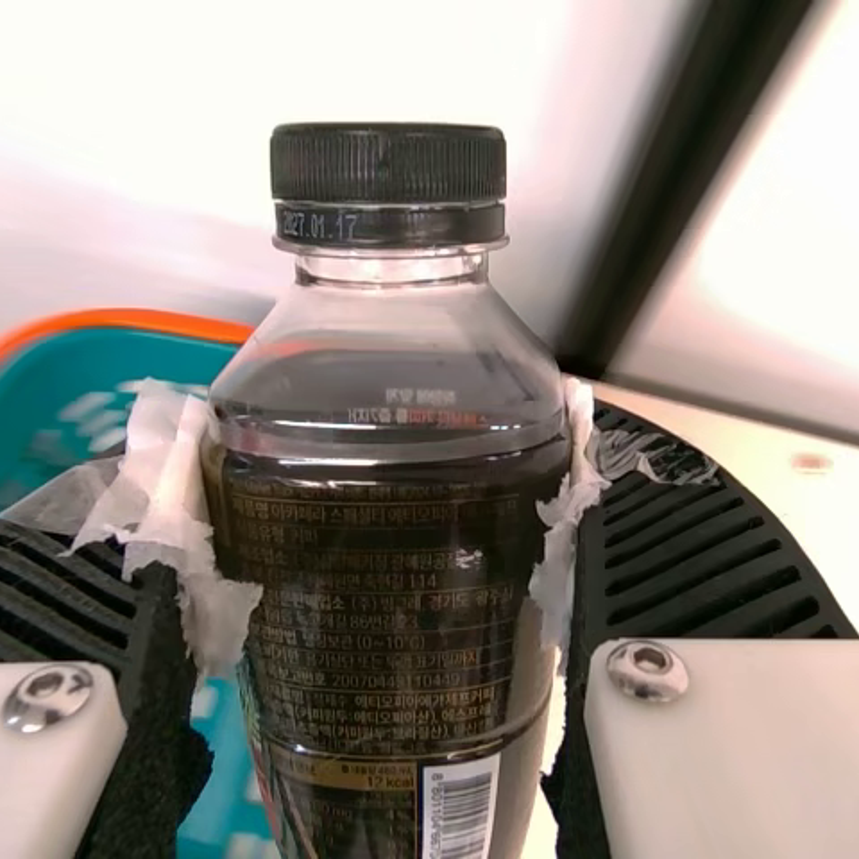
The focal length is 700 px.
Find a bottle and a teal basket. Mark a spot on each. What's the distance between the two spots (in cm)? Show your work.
Bottle: at (389, 446), depth ≈ 9.4 cm
Teal basket: at (51, 410), depth ≈ 37.5 cm
Gap across the image ≈ 20.7 cm
Depth gap = 37.5 - 9.4 = 28.1 cm
Straight-line distance = sqrt(gap across the image^2 + depth gap^2) = sqrt(20.7^2 + 28.1^2) = 34.9 cm
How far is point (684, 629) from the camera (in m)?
0.08
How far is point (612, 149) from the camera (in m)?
0.33
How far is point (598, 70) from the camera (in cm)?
29.8
